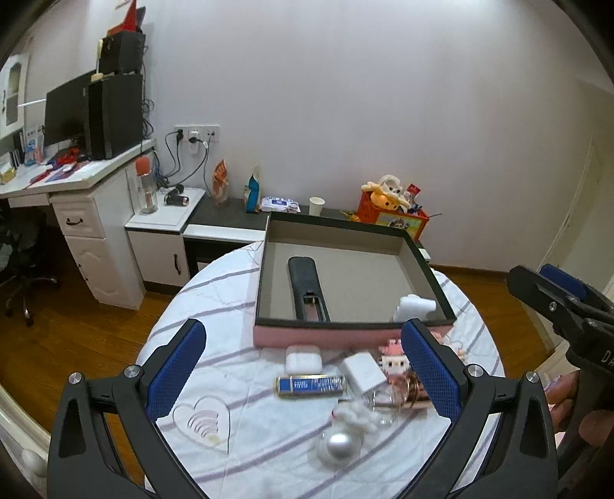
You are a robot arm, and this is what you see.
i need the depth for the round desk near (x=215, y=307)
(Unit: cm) I'd estimate 30.8 centimeters.
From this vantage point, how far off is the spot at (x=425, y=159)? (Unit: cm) The depth is 112.7 centimeters.
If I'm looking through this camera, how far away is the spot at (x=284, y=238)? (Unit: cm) Its depth is about 45.1 centimeters.
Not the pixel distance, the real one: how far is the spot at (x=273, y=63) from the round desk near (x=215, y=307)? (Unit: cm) 105.7 centimeters
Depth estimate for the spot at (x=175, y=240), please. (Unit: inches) Roughly 36.0 inches from the viewpoint.
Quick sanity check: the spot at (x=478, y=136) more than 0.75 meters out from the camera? Yep.
